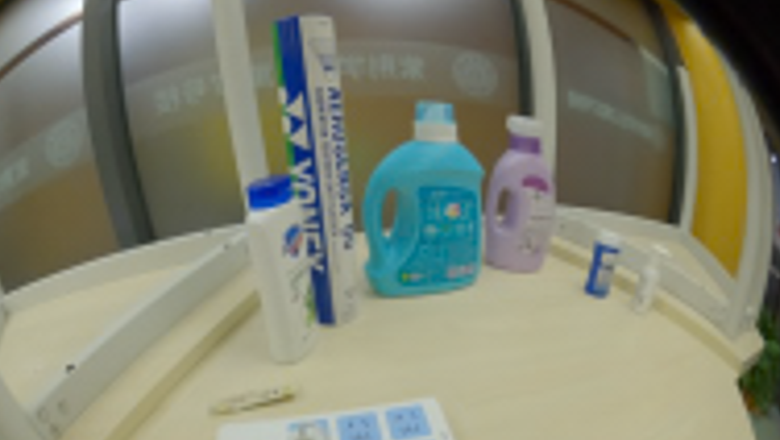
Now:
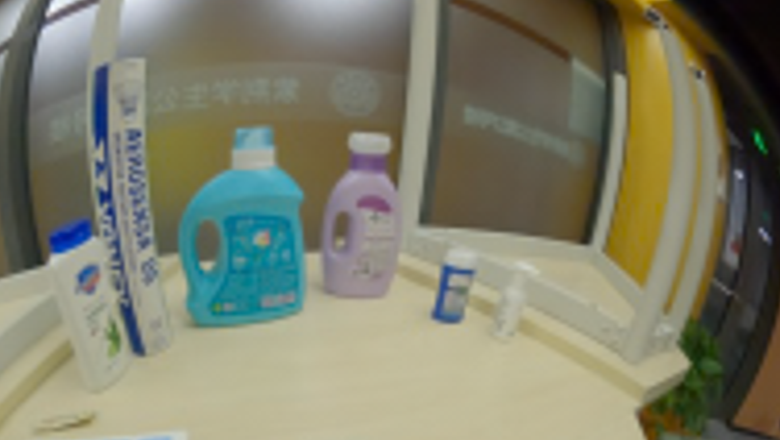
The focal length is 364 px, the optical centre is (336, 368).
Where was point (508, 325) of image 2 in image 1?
[647, 301]
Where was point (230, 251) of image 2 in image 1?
[423, 220]
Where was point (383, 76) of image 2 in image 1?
[498, 60]
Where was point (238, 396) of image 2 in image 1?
[453, 364]
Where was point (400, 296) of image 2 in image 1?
[552, 271]
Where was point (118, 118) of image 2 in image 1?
[319, 74]
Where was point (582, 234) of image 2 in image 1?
[668, 214]
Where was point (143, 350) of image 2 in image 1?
[332, 320]
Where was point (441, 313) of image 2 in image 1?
[594, 288]
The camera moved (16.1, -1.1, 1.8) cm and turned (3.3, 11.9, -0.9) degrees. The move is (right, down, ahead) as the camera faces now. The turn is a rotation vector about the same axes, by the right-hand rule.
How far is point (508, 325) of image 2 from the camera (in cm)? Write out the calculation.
In image 1: (647, 301)
Lens distortion: too large to triangulate
Estimated depth ≈ 52.1 cm
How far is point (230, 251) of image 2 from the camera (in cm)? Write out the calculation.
In image 1: (423, 220)
Lens distortion: too large to triangulate
Estimated depth ≈ 45.1 cm
